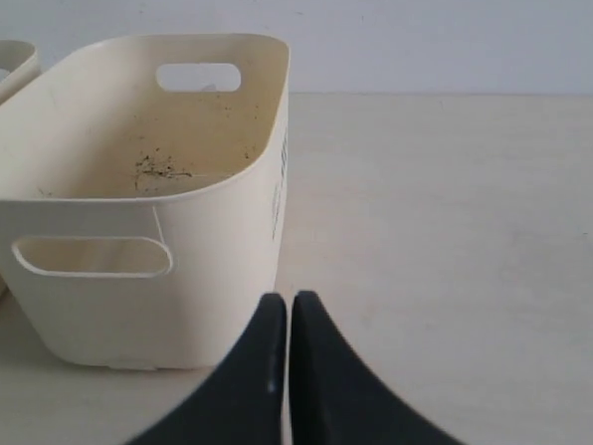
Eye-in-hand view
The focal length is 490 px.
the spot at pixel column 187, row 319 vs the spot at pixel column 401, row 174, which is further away The spot at pixel column 401, row 174 is further away.
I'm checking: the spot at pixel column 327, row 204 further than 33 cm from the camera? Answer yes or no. Yes.
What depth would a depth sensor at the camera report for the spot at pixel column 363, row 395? It's 7.6 cm away.
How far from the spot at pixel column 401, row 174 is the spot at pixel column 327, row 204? About 8.8 cm, straight-line.
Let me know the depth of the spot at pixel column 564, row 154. Somewhere near 49.9 cm.
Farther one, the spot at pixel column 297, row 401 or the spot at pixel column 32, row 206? The spot at pixel column 32, row 206.
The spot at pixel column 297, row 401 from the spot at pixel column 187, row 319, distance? Around 20.0 cm, point to point.
